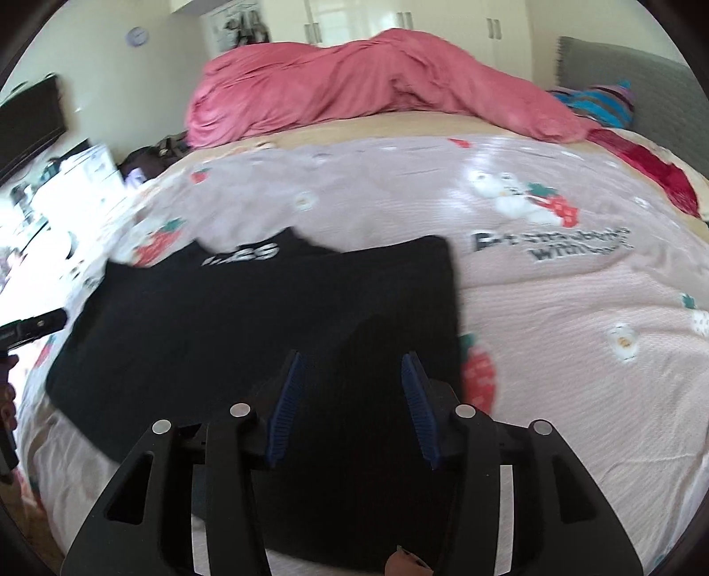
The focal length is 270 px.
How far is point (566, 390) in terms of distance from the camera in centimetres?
12.3

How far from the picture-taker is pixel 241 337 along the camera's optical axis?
185mm

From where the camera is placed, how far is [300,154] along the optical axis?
49.5cm

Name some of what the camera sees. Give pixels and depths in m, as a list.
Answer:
- bedspread (553,310): 0.165 m

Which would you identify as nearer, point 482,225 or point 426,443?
point 426,443

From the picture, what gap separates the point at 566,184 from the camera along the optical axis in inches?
12.14

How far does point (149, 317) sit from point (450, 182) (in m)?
0.390

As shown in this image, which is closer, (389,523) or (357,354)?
(389,523)

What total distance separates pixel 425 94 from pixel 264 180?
0.821m

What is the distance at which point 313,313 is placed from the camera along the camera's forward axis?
0.189 m

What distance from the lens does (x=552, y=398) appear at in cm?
12.3

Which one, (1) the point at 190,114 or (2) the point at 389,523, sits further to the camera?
(1) the point at 190,114

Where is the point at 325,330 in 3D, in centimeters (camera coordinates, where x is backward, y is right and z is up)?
(-17.3, -1.7, -2.6)

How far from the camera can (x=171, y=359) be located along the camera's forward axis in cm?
17.7

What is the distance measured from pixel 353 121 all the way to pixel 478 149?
0.570m

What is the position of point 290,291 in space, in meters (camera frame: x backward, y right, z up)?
(-0.211, -0.049, 0.000)

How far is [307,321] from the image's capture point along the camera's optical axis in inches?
7.27
